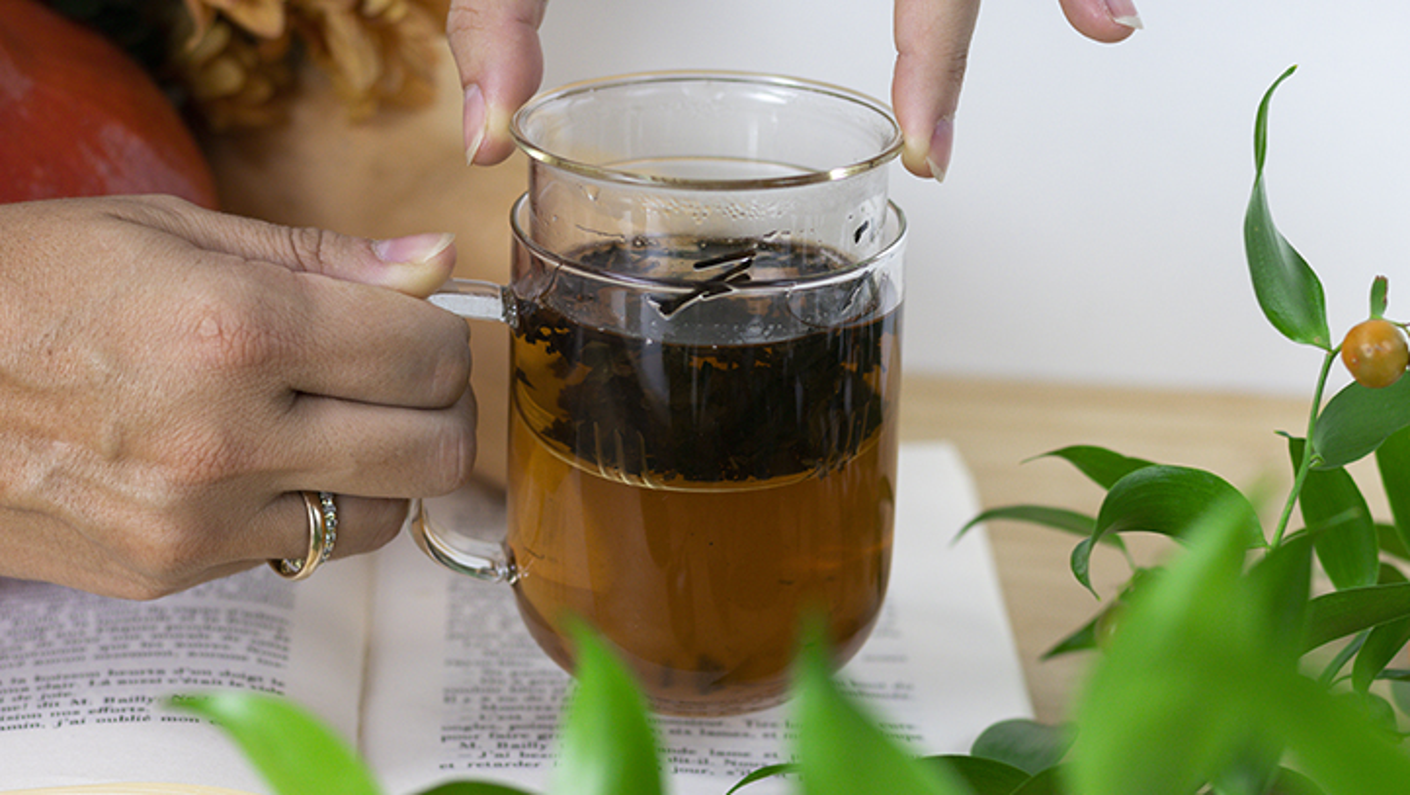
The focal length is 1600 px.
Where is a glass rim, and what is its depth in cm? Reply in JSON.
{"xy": [694, 286], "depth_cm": 31.5}
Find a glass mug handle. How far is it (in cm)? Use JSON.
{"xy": [418, 518], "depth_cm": 38.0}
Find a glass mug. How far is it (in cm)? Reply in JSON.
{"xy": [698, 377], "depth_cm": 31.4}
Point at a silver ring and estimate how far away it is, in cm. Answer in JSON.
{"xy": [315, 538], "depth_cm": 35.9}
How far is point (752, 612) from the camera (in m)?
0.336
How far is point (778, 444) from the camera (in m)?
0.321
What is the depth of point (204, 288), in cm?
32.5
